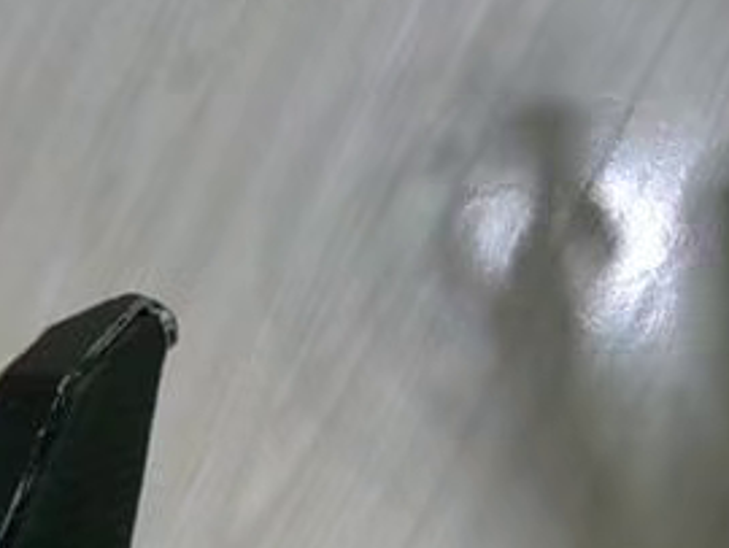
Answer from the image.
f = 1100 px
Of the spot at 47,514 and the spot at 268,341, nearest the camera position is the spot at 47,514.
In camera coordinates, the spot at 384,460 has a depth of 52.7 centimeters.
The spot at 527,441 appears at a camera distance of 51.6 centimeters.
The spot at 530,495 appears at a camera distance of 51.6 centimeters.
The spot at 184,265 is at a depth of 54.7 centimeters.
In camera coordinates, the spot at 576,98 has a depth of 49.7 centimeters.
